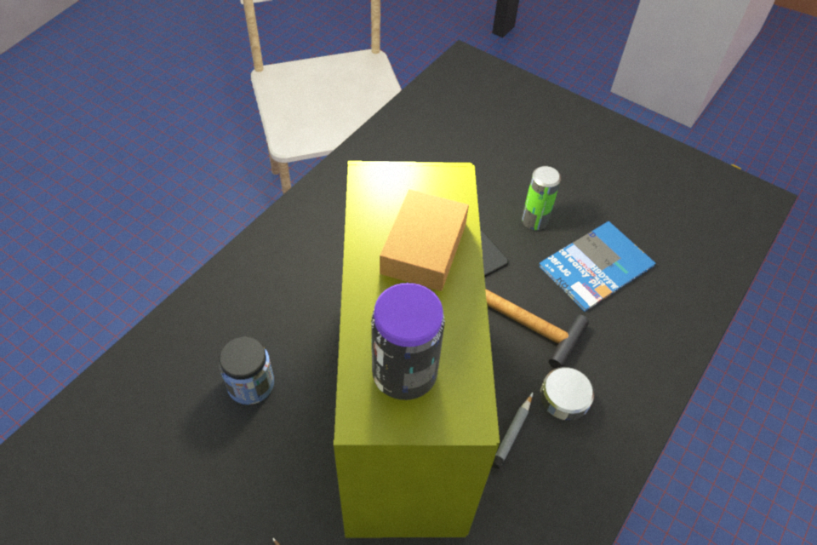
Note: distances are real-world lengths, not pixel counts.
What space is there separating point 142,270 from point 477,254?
1.699 metres

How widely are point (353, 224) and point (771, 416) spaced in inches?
66.63

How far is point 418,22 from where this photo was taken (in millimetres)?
3201

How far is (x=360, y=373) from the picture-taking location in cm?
84.5

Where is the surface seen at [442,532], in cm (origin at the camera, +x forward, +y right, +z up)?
(105.9, 4.9, -38.3)

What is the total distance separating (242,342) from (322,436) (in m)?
0.200

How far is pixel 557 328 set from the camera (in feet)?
4.186

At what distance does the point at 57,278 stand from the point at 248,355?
4.866 ft

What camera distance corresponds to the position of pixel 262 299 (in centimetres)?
131.9

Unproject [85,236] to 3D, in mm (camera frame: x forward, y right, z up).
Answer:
(2431, -1092, 122)

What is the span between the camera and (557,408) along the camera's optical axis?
46.24 inches

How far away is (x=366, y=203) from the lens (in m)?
1.001

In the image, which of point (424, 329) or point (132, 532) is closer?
point (424, 329)

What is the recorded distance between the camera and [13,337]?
86.28 inches

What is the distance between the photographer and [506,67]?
1737mm

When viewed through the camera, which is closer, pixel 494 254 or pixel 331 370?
pixel 331 370

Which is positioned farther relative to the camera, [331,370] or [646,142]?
[646,142]
